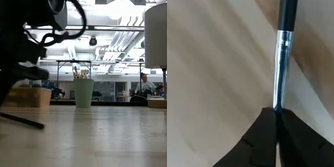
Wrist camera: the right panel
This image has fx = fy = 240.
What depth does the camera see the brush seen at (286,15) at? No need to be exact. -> 9 centimetres
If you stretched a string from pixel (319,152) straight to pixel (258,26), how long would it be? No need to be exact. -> 5 centimetres
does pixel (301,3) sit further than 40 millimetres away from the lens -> Yep
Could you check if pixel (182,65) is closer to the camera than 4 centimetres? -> Nope
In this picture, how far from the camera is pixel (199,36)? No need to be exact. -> 9 centimetres
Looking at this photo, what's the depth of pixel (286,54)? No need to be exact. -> 10 centimetres
